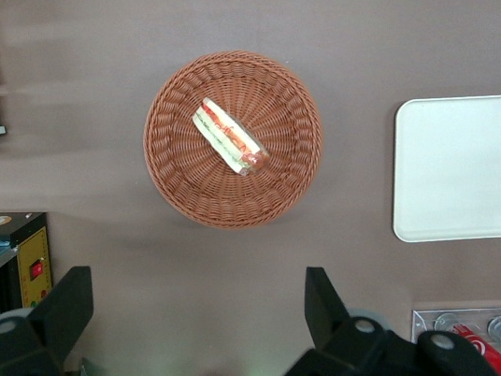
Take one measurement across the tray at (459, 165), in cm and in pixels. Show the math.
Actual size ≈ 25.2 cm
Edges: (459, 98), (459, 238)
Size in pixels = 238 − 98 = 140 px
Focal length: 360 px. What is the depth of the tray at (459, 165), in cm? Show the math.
Depth = focal length × actual size ÷ size in pixels = 360 × 25.2 ÷ 140 = 64.8 cm
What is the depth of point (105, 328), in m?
0.67
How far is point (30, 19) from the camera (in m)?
0.58
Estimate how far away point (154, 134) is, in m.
0.56
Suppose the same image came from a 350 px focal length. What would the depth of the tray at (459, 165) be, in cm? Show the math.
Depth = focal length × actual size ÷ size in pixels = 350 × 25.2 ÷ 140 = 63.0 cm
